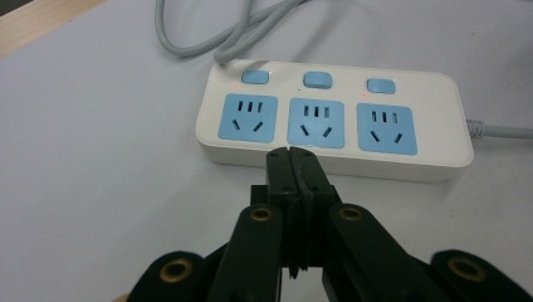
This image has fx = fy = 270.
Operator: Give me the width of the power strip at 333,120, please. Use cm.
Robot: Around 7.4 cm.
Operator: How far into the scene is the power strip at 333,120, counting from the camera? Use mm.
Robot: Around 171 mm.
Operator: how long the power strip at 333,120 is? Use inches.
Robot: Around 6.6 in.
